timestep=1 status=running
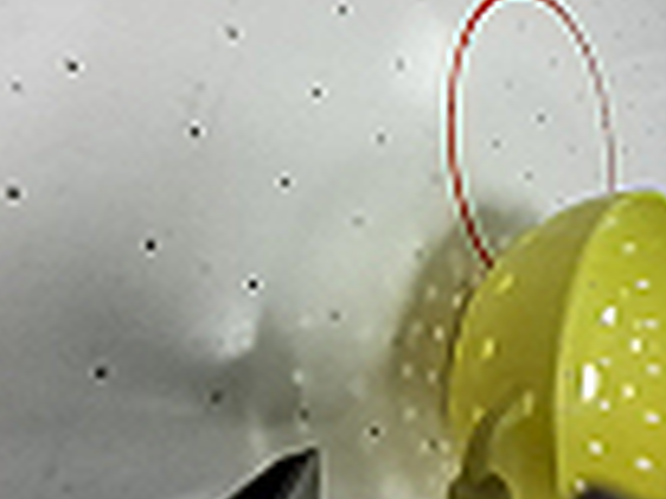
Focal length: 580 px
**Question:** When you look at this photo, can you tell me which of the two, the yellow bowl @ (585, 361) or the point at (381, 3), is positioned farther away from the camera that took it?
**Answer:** the yellow bowl @ (585, 361)

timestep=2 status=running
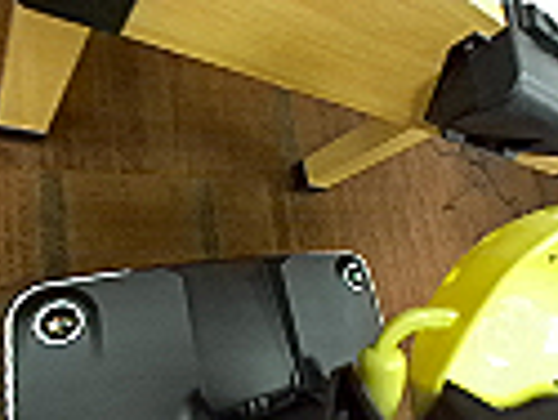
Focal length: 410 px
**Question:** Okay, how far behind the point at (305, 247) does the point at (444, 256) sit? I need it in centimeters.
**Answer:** 34.2 centimetres

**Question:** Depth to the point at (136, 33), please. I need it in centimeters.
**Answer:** 27.0 centimetres

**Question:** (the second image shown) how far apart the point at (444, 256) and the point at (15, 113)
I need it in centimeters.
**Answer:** 136.7 centimetres

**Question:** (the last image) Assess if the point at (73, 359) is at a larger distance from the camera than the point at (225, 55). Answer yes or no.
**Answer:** yes

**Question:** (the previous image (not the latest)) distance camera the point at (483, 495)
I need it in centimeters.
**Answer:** 11.4 centimetres

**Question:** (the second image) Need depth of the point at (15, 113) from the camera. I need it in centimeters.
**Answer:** 73.8 centimetres

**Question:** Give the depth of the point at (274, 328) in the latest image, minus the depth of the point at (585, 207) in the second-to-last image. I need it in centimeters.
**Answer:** 60.0 centimetres

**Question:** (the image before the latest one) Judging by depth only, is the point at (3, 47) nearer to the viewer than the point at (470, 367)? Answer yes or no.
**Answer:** yes

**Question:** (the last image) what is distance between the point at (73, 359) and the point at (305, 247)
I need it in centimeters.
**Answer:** 70.3 centimetres

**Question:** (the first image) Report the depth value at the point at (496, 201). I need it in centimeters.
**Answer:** 20.1 centimetres

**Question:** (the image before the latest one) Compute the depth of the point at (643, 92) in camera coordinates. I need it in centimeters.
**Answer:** 28.9 centimetres

